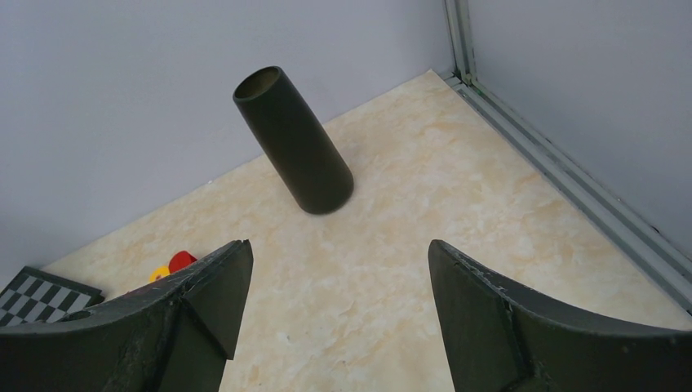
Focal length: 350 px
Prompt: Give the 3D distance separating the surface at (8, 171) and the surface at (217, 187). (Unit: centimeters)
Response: 35.5 centimeters

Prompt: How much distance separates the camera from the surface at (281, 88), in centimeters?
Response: 41.8 centimeters

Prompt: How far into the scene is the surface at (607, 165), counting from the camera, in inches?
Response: 16.4 inches

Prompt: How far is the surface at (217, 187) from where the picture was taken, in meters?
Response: 0.710 meters

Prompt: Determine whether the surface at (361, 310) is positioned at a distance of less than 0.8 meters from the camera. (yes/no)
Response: Yes

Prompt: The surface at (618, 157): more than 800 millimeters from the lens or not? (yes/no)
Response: No

